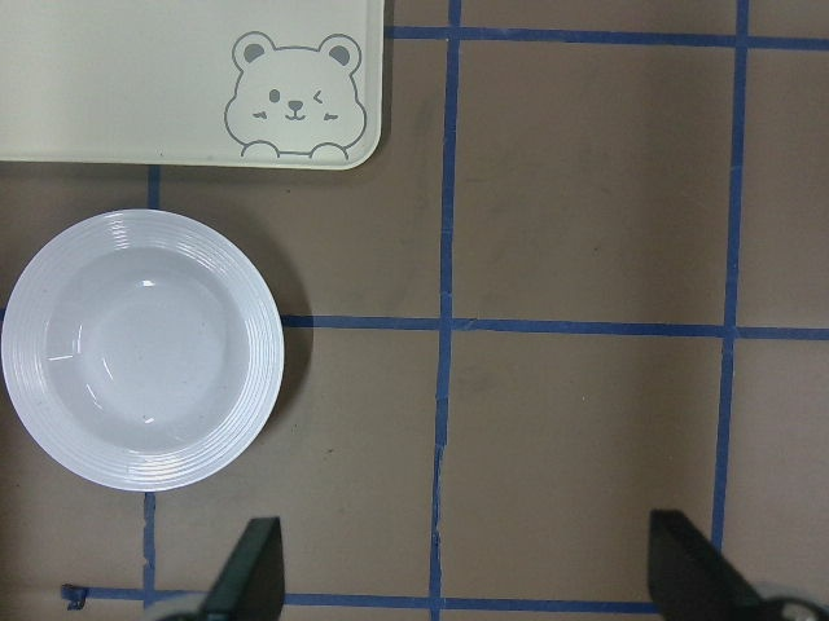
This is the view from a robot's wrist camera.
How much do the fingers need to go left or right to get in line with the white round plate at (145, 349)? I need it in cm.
left by 23.8
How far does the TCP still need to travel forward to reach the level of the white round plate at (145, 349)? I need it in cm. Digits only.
33.7
